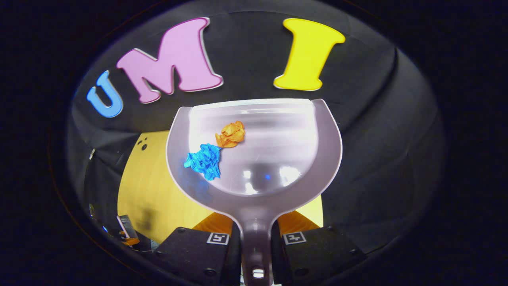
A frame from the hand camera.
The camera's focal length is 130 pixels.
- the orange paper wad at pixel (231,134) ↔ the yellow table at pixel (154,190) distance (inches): 23.5
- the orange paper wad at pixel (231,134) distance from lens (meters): 0.148
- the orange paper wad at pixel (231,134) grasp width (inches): 1.5
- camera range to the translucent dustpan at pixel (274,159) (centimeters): 14.2
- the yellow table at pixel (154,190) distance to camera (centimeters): 43.4
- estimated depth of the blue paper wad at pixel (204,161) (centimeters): 14.3
